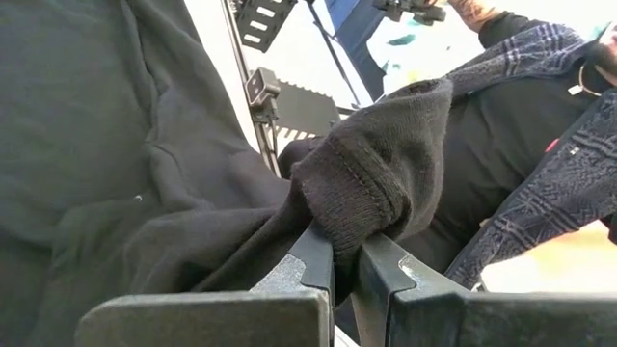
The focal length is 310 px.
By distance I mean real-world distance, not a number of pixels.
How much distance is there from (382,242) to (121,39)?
1.541 ft

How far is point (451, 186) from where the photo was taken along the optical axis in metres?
0.766

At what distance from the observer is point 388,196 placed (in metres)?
0.094

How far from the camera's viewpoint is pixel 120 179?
0.328 m

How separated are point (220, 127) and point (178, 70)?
0.100 m

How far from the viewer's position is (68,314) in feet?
0.806

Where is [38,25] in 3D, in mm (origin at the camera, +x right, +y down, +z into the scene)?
(-315, -173, 356)

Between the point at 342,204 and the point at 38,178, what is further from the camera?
the point at 38,178

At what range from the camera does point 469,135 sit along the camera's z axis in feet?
2.452

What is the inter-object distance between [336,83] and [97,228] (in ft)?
7.703

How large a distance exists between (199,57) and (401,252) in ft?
1.400

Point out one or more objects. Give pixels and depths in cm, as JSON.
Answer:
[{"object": "garment", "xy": [375, 169], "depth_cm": 9.6}, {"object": "person", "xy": [540, 145], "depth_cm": 67.5}]

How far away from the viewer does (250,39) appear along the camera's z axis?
2.939ft

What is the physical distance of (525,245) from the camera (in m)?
0.707

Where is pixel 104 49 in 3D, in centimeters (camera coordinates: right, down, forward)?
(-26.1, -16.0, 39.0)

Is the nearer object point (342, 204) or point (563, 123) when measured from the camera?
point (342, 204)

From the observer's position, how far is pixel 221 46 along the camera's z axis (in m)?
0.515

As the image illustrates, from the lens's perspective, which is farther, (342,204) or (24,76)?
(24,76)
